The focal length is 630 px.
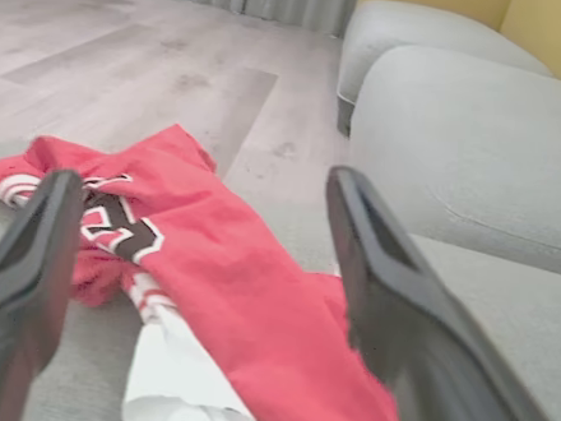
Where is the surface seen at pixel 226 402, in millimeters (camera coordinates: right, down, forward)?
(-21, 71, 240)

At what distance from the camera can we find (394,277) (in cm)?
8.5

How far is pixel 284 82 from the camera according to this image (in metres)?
2.358

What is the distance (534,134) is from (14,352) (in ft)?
3.132

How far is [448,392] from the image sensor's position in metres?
0.073

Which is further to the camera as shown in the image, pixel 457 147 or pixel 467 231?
pixel 457 147

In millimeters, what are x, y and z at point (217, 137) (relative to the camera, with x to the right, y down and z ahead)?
(-170, -197, 1657)

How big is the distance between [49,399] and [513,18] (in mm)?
2702

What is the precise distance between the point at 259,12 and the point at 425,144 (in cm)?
303.8

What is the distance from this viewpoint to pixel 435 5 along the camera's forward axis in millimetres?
2785

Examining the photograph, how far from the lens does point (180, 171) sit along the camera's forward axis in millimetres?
333

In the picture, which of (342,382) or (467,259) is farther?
(467,259)

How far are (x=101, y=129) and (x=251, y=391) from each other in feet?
4.424

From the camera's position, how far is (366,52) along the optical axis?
188.9 centimetres

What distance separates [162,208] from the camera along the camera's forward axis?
0.311m

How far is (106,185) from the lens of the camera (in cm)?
32.0

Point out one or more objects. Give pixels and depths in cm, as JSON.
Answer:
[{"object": "garment", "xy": [237, 290], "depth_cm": 28.2}]

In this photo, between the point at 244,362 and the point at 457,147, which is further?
the point at 457,147
